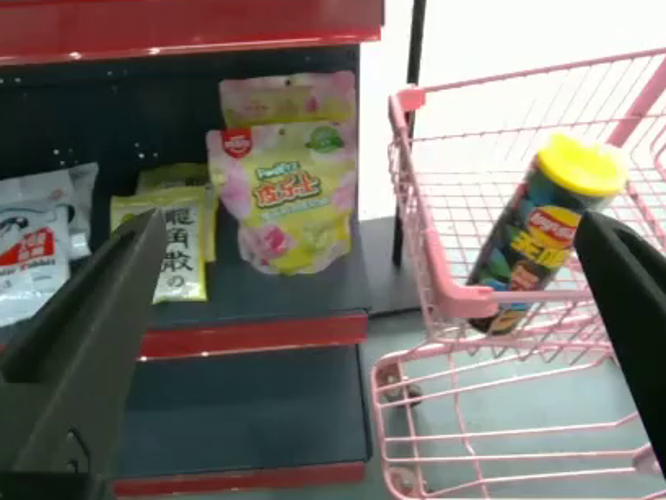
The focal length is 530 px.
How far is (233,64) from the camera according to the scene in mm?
698

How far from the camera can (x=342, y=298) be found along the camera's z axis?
2.231ft

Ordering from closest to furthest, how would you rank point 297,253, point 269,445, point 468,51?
point 297,253 → point 269,445 → point 468,51

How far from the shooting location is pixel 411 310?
1300 millimetres

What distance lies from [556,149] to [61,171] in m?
0.640

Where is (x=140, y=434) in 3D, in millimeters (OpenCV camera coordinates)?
(-350, 336, 972)

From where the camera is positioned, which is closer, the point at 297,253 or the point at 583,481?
the point at 297,253

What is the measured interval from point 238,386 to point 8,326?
17.99 inches

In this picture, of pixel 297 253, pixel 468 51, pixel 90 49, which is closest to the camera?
pixel 90 49

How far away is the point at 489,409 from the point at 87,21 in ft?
3.363

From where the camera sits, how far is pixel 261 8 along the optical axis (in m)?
0.343

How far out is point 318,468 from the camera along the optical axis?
93.5cm

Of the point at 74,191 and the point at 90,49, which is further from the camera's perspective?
the point at 74,191

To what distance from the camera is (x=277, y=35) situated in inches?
13.91

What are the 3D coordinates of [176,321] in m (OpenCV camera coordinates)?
(-0.194, 0.089, 0.661)

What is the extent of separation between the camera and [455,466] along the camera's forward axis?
103.0 centimetres

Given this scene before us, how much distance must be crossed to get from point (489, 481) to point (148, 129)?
0.856m

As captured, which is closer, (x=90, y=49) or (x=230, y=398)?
(x=90, y=49)

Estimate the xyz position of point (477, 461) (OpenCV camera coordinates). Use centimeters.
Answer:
(28.0, 40.9, 103.7)

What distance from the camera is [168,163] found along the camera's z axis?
2.707 feet

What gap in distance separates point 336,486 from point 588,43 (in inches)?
80.07

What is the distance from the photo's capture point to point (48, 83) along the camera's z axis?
705 mm

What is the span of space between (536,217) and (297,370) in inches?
27.79
